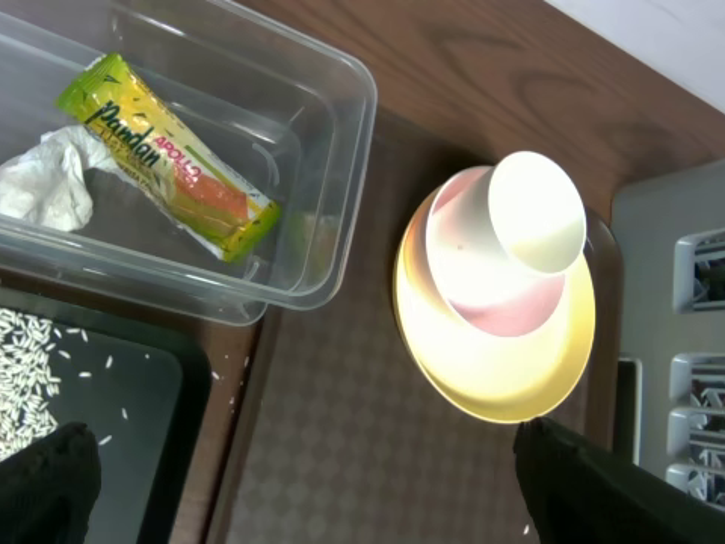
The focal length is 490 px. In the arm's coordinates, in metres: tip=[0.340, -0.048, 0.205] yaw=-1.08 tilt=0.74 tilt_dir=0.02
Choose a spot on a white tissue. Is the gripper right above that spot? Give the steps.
White tissue: at (37, 194)
Spot straight below the gripper: (164, 393)
Gap right in the picture ≈ -0.073 m
Gap up in the picture ≈ 0.100 m
Picture right, in the arm's axes = (cos(yaw), sin(yaw)) = (cos(-1.08), sin(-1.08)) = (0.471, -0.882)
Picture up, in the arm's axes = (-sin(yaw), cos(yaw)) = (0.882, 0.471)
Move = gap right * picture right + gap up * picture up = -0.073 * (0.471, -0.882) + 0.100 * (0.882, 0.471) = (0.054, 0.111) m
New position = tip + move = (0.340, -0.048) + (0.054, 0.111) = (0.394, 0.063) m
Length of the move = sqrt(0.054^2 + 0.111^2) = 0.123 m
Lined up (within 0.02 m)? 0.123 >= 0.02, so no
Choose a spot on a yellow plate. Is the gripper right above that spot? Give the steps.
Yellow plate: at (506, 378)
Spot straight below the gripper: (164, 393)
Gap right in the picture ≈ 0.251 m
Gap up in the picture ≈ 0.007 m
Picture right, in the arm's axes = (cos(yaw), sin(yaw)) = (cos(-1.08), sin(-1.08)) = (0.471, -0.882)
Picture up, in the arm's axes = (-sin(yaw), cos(yaw)) = (0.882, 0.471)
Move = gap right * picture right + gap up * picture up = 0.251 * (0.471, -0.882) + 0.007 * (0.882, 0.471) = (0.124, -0.218) m
New position = tip + move = (0.340, -0.048) + (0.124, -0.218) = (0.464, -0.266) m
Length of the move = sqrt(0.124^2 + (-0.218)^2) = 0.251 m
Lined up (within 0.02 m)? 0.251 >= 0.02, so no
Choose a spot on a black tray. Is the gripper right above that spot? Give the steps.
Black tray: at (154, 384)
Spot straight below the gripper: (164, 393)
Gap right in the picture ≈ -0.006 m
Gap up in the picture ≈ 0.004 m
Picture right, in the arm's axes = (cos(yaw), sin(yaw)) = (cos(-1.08), sin(-1.08)) = (0.471, -0.882)
Picture up, in the arm's axes = (-sin(yaw), cos(yaw)) = (0.882, 0.471)
Move = gap right * picture right + gap up * picture up = -0.006 * (0.471, -0.882) + 0.004 * (0.882, 0.471) = (0.001, 0.007) m
New position = tip + move = (0.340, -0.048) + (0.001, 0.007) = (0.341, -0.041) m
Length of the move = sqrt(0.001^2 + 0.007^2) = 0.007 m
Lined up (within 0.02 m)? 0.007 < 0.02, so yes
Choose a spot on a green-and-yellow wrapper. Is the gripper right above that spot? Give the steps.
Green-and-yellow wrapper: at (204, 195)
Spot straight below the gripper: (164, 393)
Gap right in the picture ≈ 0.015 m
Gap up in the picture ≈ 0.117 m
Picture right, in the arm's axes = (cos(yaw), sin(yaw)) = (cos(-1.08), sin(-1.08)) = (0.471, -0.882)
Picture up, in the arm's axes = (-sin(yaw), cos(yaw)) = (0.882, 0.471)
Move = gap right * picture right + gap up * picture up = 0.015 * (0.471, -0.882) + 0.117 * (0.882, 0.471) = (0.110, 0.042) m
New position = tip + move = (0.340, -0.048) + (0.110, 0.042) = (0.450, -0.006) m
Length of the move = sqrt(0.110^2 + 0.042^2) = 0.118 m
Lined up (within 0.02 m)? 0.118 >= 0.02, so no
